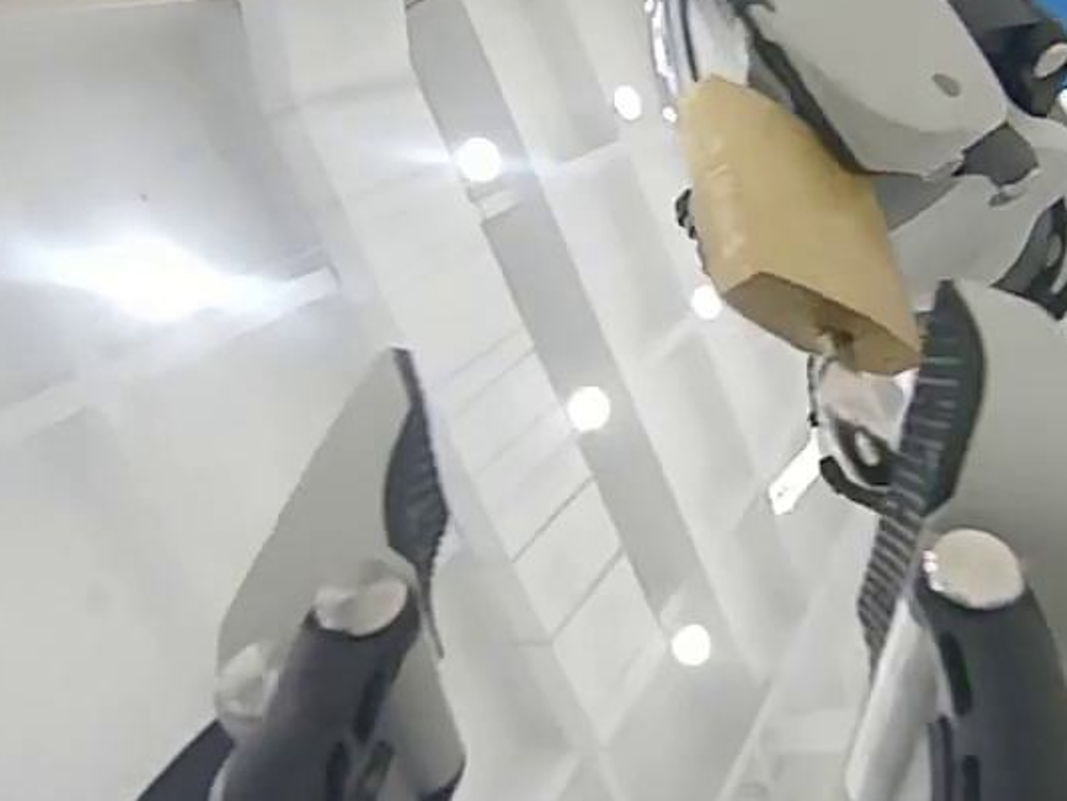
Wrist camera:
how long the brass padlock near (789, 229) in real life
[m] 0.043m
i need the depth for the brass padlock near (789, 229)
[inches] 5.5in
